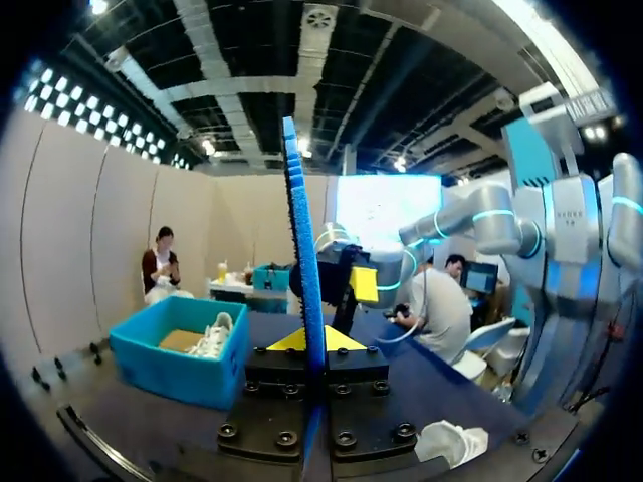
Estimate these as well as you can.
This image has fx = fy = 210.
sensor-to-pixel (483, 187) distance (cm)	38
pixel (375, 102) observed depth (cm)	385
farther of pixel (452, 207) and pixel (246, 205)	pixel (246, 205)
